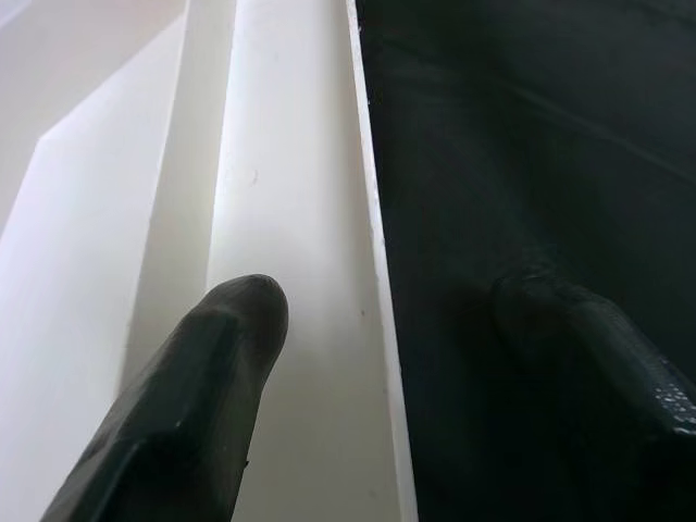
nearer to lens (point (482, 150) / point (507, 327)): point (507, 327)
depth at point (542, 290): 8 cm
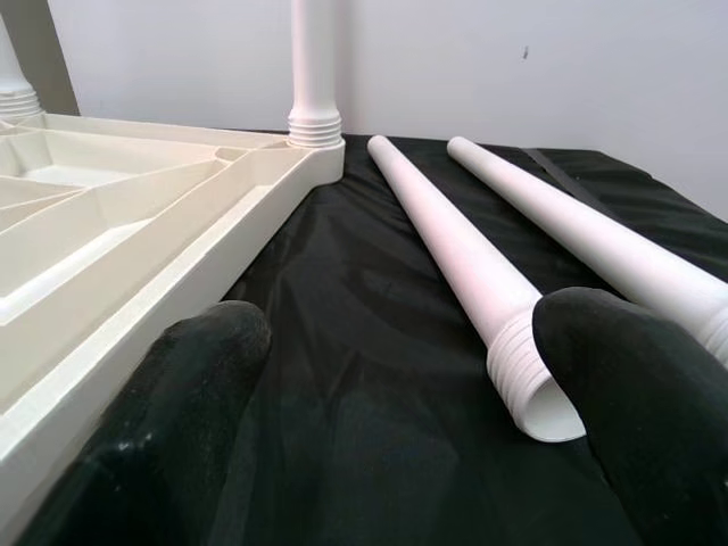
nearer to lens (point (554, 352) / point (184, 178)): point (554, 352)
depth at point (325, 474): 17 cm
